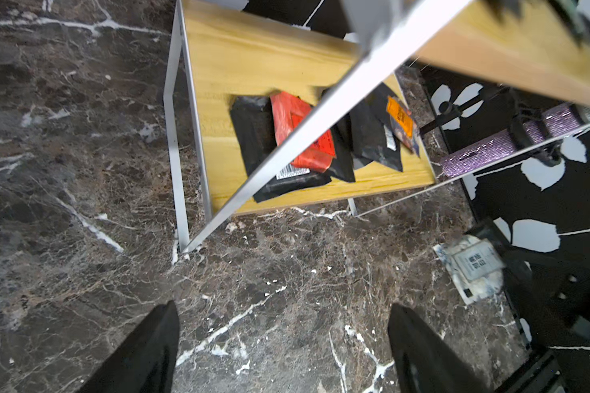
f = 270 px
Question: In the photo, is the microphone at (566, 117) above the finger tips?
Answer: Yes.

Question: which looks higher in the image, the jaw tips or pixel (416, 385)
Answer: In the image, the jaw tips appear higher than pixel (416, 385).

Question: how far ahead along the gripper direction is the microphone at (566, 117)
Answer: It's 10.8 in.

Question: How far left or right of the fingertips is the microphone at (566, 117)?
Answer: It comes to 13.9 in to the right.

